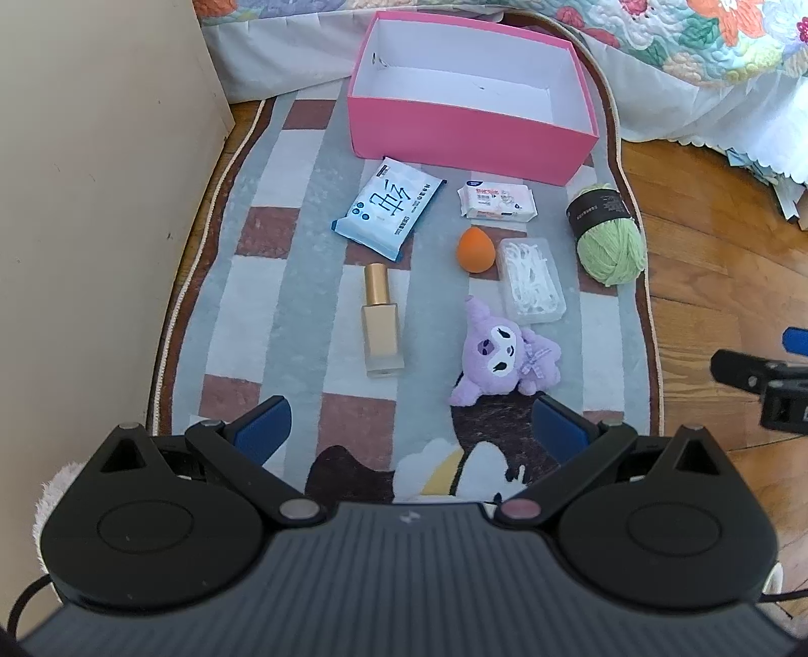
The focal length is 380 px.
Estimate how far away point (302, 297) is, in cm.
38.0
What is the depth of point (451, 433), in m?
0.342
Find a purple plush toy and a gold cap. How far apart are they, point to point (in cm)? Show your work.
Purple plush toy: at (503, 357), depth ≈ 34.6 cm
Gold cap: at (377, 293), depth ≈ 36.0 cm
Offset in the image plane ≈ 13.3 cm
Depth offset = 36.0 - 34.6 = 1.4 cm
Distance = √(offset in the image plane² + depth offset²) = √(13.3² + 1.4²) = 13.4 cm
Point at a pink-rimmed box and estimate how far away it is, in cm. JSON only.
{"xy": [455, 92], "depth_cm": 46.8}
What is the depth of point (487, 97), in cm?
46.8
